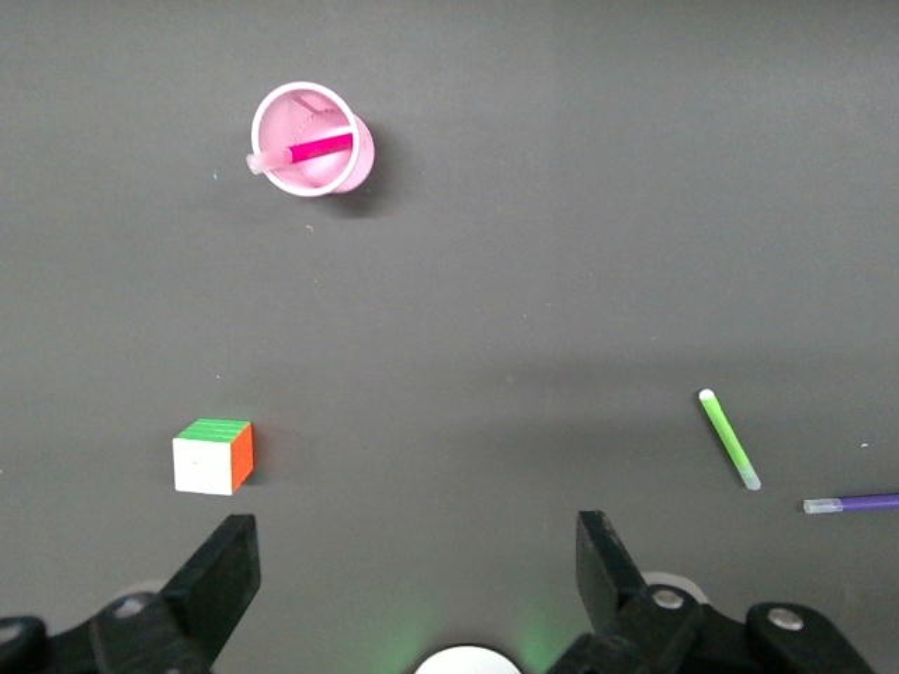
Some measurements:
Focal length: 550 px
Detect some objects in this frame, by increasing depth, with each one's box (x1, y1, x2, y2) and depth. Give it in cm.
pink marker: [246, 133, 353, 174]; 44.8 cm
pink cup: [251, 81, 375, 197]; 50.3 cm
white green orange cube: [173, 418, 254, 496]; 56.4 cm
green marker: [698, 389, 761, 490]; 58.5 cm
purple marker: [803, 494, 899, 514]; 60.8 cm

